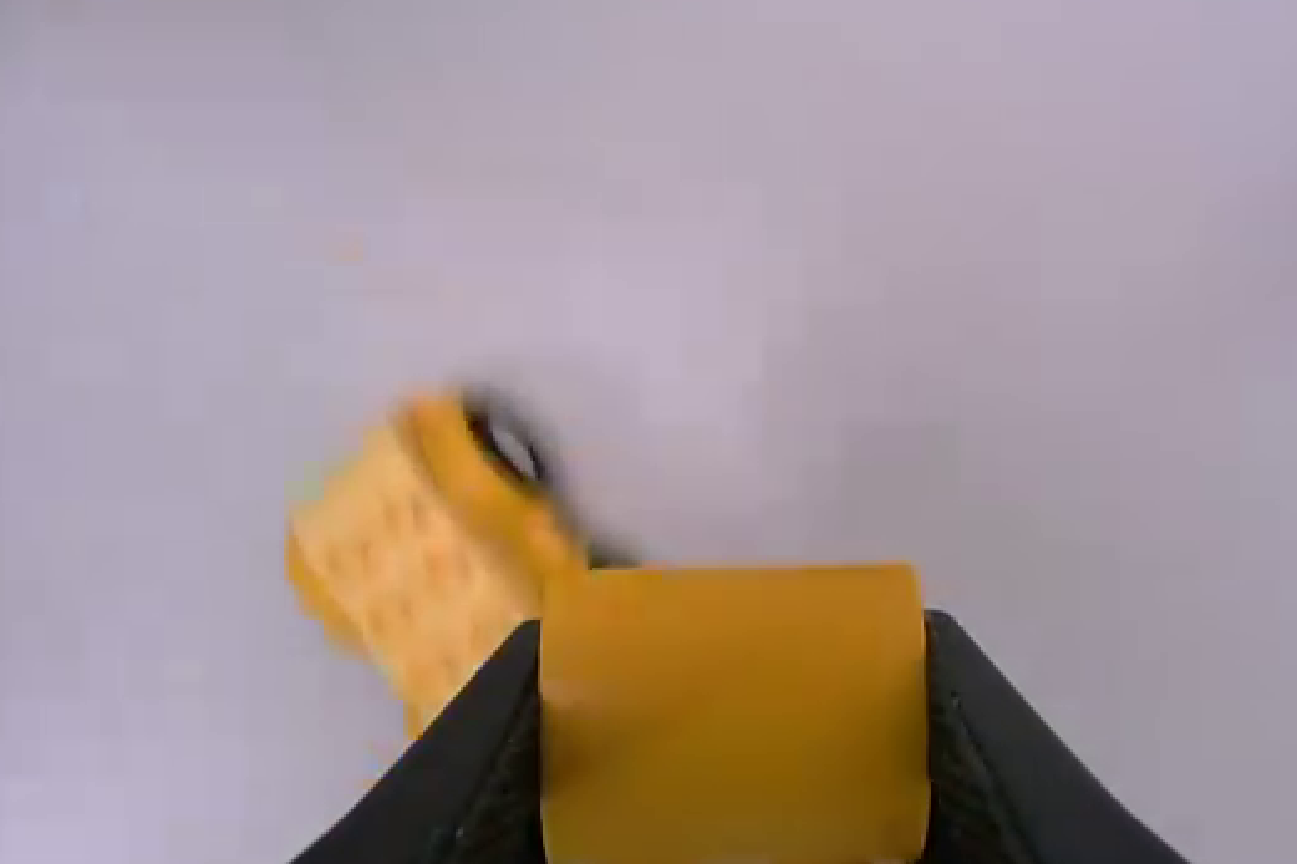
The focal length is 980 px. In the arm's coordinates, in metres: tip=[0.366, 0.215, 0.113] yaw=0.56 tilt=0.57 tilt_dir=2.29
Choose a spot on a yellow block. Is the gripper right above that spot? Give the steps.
Yellow block: at (735, 713)
Spot straight below the gripper: (731, 670)
Error right in the picture ~ 0.001 m
Error up in the picture ~ 0.000 m
Picture right, in the arm's axes = (cos(yaw), sin(yaw)) = (cos(0.56), sin(0.56)) = (0.847, 0.531)
Picture up, in the arm's axes = (-sin(yaw), cos(yaw)) = (-0.531, 0.847)
Move = error right * picture right + error up * picture up = 0.001 * (0.847, 0.531) + 0.000 * (-0.531, 0.847) = (0.001, 0.001) m
Goal = tip + move = (0.366, 0.215) + (0.001, 0.001) = (0.367, 0.216) m
Length of the move = sqrt(0.001**2 + 0.001**2) = 0.001 m
Lined up (within 0.02 m)? 0.001 < 0.02, so yes
